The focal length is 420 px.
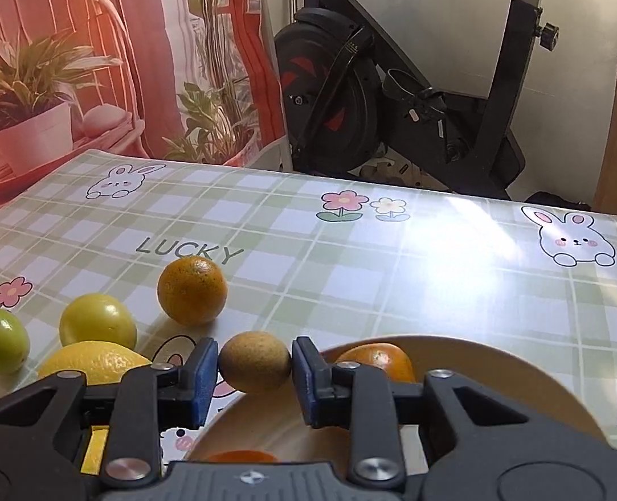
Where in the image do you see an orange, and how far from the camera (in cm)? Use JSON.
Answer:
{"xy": [192, 290], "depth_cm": 23.9}

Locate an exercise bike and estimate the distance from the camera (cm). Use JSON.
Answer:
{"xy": [397, 83], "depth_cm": 74.9}

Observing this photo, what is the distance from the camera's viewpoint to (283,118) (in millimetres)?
1186

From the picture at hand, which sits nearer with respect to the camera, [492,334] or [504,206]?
[492,334]

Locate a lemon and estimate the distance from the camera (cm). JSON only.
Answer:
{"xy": [95, 361], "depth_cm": 17.3}

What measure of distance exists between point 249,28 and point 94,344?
102.5 cm

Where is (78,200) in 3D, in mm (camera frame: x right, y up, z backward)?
(-254, 56, -421)

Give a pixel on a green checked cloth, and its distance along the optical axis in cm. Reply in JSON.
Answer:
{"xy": [426, 266], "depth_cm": 29.0}

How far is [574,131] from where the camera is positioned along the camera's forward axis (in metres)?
0.981

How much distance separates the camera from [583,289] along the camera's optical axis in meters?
0.251

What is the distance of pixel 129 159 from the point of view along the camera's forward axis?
515 millimetres

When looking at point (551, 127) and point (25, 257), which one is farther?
point (551, 127)

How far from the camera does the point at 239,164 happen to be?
1049 mm

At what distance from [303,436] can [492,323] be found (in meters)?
0.133

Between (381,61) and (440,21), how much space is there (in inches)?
12.25

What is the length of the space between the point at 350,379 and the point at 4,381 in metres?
0.253

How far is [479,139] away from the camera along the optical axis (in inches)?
34.59

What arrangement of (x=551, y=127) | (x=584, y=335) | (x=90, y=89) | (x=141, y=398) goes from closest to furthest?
(x=141, y=398)
(x=584, y=335)
(x=90, y=89)
(x=551, y=127)

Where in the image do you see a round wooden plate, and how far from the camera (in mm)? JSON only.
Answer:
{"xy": [483, 368], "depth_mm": 192}

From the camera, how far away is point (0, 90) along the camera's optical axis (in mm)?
490

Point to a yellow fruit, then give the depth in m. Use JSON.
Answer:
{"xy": [98, 321], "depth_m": 0.212}

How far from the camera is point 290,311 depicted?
267 mm

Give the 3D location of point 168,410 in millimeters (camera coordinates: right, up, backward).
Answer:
(-30, -36, -86)
